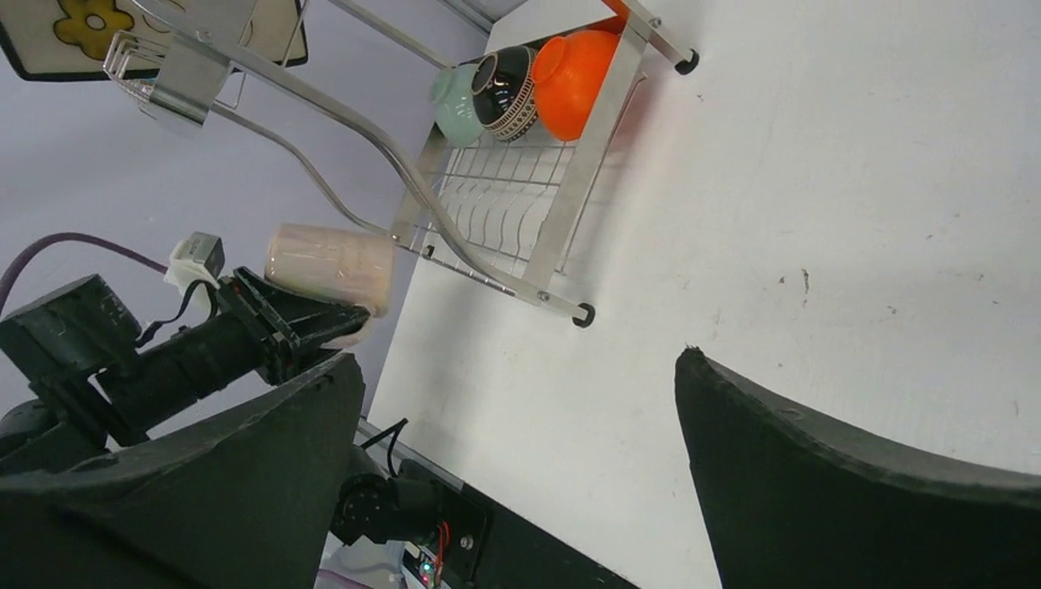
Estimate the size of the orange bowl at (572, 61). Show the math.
Physical size ≈ 9.0 cm
Edges: (546, 126), (585, 31)
Apparent size = √((585 − 546)² + (126 − 31)²) = 103 px
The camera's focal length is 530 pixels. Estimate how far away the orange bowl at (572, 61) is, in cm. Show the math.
Depth = focal length × physical size / apparent size = 530 × 9.0 / 103 = 46.3 cm
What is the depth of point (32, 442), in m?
0.360
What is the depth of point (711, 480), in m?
0.121
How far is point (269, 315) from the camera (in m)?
0.454
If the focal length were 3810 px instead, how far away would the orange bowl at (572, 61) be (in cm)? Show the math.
Depth = focal length × physical size / apparent size = 3810 × 9.0 / 103 = 332.9 cm
